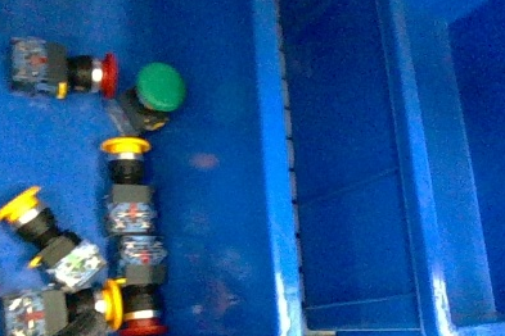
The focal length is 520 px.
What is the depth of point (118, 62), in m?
0.44
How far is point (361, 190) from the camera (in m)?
0.43
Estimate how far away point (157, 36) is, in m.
0.45
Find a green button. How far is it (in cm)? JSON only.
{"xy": [161, 86], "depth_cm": 38.6}
